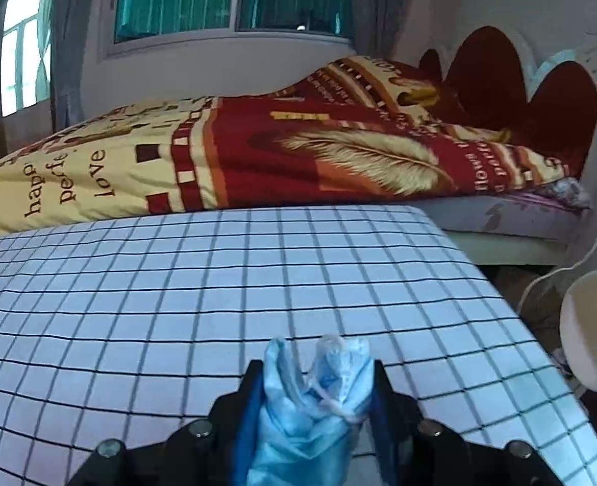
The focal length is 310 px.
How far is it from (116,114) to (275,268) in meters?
1.488

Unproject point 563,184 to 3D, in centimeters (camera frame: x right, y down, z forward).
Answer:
(73.2, -20.2, 63.4)

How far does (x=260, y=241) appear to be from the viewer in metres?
0.412

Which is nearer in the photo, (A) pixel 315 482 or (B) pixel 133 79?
(A) pixel 315 482

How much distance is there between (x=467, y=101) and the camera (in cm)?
123.5

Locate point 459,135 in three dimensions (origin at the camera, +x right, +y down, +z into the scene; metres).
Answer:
(0.515, -0.371, 0.882)

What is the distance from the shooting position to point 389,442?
6.7 cm

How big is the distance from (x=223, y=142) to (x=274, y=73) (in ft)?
4.869

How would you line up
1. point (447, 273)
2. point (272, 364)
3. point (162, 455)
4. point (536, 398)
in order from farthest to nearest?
point (447, 273)
point (536, 398)
point (272, 364)
point (162, 455)

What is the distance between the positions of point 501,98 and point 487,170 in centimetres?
76.5

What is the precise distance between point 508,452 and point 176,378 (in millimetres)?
237

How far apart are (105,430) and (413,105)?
142.0 cm

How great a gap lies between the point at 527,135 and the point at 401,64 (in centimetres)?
81.8

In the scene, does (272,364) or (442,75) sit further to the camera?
(442,75)

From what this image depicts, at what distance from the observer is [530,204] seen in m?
0.638

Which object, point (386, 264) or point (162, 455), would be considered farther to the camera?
point (386, 264)

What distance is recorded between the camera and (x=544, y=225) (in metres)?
0.677

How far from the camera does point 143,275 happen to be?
34.0 cm

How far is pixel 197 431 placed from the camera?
0.222 feet

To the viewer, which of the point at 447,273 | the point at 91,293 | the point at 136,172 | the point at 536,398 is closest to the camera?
the point at 536,398

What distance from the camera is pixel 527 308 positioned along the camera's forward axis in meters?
0.839

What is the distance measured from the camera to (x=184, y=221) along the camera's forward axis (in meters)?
0.462

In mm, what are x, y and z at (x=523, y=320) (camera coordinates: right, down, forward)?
(771, 238, 843)
